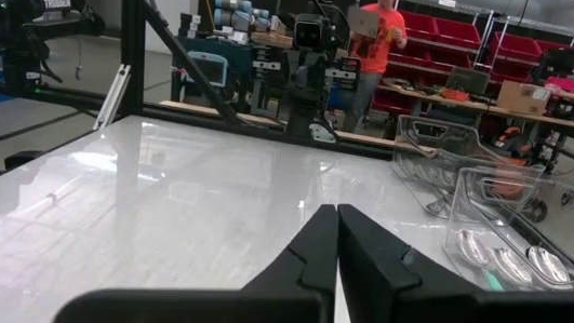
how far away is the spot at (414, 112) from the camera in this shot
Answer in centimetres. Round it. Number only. 314
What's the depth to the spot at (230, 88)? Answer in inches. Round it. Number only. 107
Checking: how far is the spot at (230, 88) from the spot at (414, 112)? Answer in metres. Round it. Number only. 1.66
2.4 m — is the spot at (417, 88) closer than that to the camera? No.
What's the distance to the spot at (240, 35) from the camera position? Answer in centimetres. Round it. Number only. 249
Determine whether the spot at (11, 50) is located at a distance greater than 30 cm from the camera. Yes.
